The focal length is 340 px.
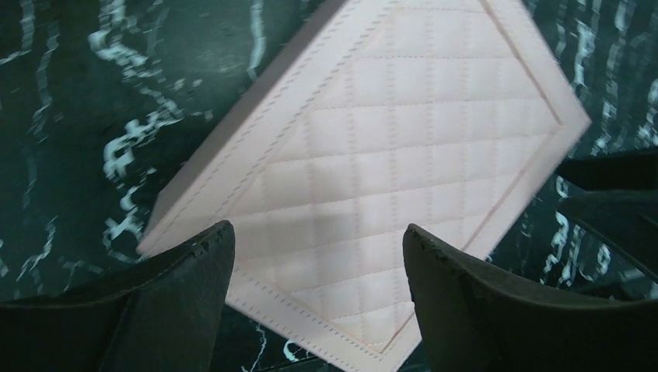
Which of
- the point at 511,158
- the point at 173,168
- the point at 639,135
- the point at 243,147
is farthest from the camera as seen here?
the point at 639,135

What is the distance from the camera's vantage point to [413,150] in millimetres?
190

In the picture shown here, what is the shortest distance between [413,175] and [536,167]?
93 mm

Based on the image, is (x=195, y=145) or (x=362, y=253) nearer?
(x=362, y=253)

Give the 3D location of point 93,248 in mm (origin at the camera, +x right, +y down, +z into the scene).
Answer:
(-167, 45, 233)

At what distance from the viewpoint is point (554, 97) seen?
0.214m

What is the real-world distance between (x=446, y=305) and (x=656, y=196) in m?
0.162

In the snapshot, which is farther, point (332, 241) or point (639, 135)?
point (639, 135)

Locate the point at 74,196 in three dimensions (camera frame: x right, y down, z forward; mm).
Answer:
(-172, 7, 221)

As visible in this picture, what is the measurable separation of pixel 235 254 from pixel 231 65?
5.70 inches

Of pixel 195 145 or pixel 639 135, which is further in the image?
pixel 639 135

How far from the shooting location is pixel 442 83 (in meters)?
0.188

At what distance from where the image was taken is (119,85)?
0.217 m

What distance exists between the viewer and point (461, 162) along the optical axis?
20.4 cm

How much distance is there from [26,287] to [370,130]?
25.3 cm

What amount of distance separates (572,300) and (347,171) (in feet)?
0.404

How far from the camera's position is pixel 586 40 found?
0.368m

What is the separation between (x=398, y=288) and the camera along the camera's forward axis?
20.8 cm

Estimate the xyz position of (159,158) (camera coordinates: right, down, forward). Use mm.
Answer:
(-121, -20, 235)

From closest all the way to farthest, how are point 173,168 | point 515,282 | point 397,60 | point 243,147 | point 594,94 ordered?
1. point 515,282
2. point 243,147
3. point 397,60
4. point 173,168
5. point 594,94

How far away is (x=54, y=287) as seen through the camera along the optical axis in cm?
22.9

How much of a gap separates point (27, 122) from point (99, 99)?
0.141 ft

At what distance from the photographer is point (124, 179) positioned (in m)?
0.230
